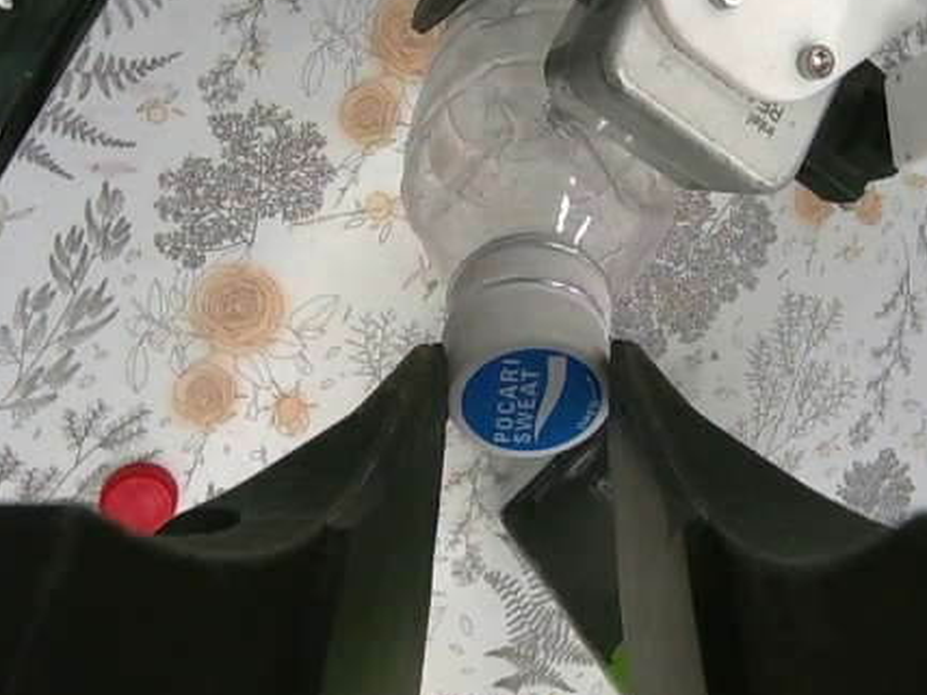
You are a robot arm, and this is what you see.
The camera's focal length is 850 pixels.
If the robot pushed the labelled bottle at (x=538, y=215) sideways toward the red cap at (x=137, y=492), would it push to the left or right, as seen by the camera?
Left
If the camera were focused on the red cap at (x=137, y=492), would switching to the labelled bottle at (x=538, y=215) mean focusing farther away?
No
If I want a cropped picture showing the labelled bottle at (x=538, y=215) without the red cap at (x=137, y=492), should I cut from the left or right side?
Left
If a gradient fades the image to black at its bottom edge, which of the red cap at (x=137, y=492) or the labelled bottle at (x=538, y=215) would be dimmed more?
The red cap
